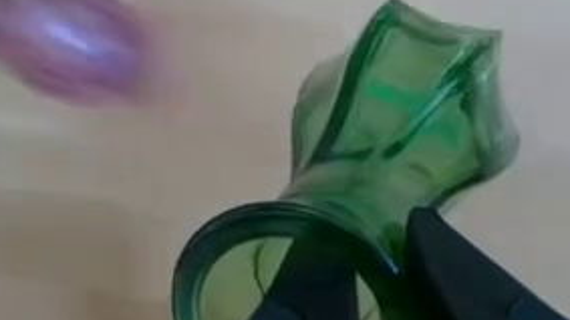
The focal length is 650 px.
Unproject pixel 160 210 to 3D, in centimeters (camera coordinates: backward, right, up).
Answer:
(-35.0, -6.6, -2.7)

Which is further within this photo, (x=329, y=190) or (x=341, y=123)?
(x=341, y=123)

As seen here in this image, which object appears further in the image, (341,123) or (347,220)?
(341,123)

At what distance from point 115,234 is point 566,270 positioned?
229 millimetres

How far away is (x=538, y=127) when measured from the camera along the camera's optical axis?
289mm

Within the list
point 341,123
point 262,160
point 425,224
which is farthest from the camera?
point 262,160

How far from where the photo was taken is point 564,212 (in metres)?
0.29

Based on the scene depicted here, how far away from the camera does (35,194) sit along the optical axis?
0.38m

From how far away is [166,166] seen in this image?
0.35m

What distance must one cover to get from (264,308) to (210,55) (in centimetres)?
28.0

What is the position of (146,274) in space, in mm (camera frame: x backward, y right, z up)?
(-352, -74, -61)

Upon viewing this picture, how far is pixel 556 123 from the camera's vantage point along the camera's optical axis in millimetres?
286

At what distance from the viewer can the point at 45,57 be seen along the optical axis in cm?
30.6

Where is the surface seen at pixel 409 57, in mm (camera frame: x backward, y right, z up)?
(-142, 28, 23)

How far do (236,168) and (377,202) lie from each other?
22.6 cm

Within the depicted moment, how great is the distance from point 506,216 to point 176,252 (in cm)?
16.8

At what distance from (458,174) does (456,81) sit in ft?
0.07

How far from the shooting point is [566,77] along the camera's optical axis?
0.935 feet

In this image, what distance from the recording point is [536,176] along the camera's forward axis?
0.29 meters

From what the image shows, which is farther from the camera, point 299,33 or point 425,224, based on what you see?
point 299,33

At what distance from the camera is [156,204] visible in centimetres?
35.1

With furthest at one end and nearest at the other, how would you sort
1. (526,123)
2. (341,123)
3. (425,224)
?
(526,123)
(341,123)
(425,224)

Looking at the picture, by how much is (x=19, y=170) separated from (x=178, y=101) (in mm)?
108
